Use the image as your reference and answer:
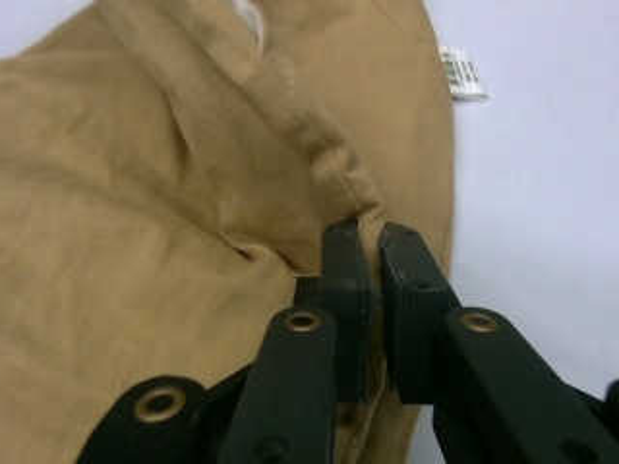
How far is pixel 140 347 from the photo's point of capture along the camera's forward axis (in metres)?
0.101

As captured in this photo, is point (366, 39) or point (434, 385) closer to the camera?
point (434, 385)

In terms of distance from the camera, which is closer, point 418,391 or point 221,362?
point 418,391

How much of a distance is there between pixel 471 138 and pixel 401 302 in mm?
102

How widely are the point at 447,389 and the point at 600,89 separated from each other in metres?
0.160

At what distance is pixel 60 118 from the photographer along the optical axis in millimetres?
155

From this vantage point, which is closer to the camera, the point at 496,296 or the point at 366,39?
the point at 496,296

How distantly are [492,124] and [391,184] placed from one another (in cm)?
5.7

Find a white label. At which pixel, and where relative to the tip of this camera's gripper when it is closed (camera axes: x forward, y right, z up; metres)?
(463, 76), offset (0.057, 0.048, 0.070)

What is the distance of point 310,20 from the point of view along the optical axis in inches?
6.92

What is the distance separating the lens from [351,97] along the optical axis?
157 millimetres

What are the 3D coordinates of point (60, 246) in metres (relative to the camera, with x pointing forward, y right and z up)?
(0.122, -0.070, -0.004)

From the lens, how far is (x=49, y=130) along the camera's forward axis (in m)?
0.152

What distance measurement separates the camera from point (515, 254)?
0.425 feet

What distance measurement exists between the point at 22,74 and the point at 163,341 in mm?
135

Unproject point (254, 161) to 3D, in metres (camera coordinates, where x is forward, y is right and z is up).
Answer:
(0.128, -0.016, 0.021)

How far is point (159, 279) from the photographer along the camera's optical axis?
112 millimetres

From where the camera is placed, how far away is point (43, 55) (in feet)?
0.565
